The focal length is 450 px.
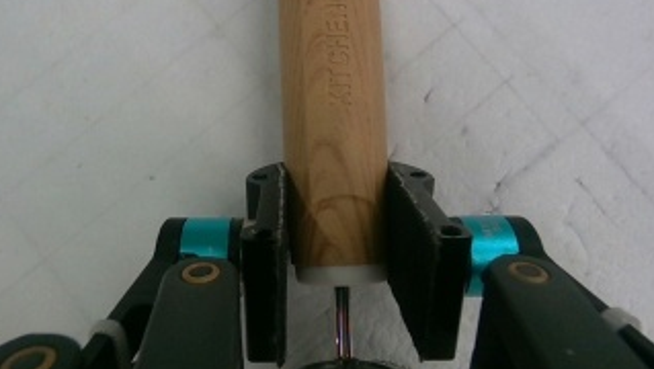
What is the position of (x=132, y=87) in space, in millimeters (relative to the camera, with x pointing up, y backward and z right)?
(25, -110, -50)

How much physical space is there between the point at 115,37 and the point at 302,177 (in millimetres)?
67

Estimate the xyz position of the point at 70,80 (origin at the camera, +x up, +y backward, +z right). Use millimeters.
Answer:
(27, -110, -67)

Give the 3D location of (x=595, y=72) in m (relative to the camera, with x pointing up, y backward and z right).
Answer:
(0.028, -0.119, 0.068)

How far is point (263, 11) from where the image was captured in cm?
11.5

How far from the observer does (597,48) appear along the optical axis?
0.120 metres

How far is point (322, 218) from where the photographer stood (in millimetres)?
85

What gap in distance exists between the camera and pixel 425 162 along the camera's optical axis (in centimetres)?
11.4

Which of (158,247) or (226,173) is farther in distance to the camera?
(226,173)

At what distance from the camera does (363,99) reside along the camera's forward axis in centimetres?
8.7

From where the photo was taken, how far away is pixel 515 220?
0.271 feet

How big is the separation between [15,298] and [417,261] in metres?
0.098

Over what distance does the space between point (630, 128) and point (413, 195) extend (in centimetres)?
7.4

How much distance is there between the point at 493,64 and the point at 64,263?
0.392ft

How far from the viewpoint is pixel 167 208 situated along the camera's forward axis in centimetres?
10.8

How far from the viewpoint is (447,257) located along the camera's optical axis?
2.73 inches

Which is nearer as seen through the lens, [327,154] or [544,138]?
[327,154]

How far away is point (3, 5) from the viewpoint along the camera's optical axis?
11.0cm

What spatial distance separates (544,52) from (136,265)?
0.382 ft

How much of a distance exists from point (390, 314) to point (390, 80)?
58mm

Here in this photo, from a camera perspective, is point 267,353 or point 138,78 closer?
point 267,353
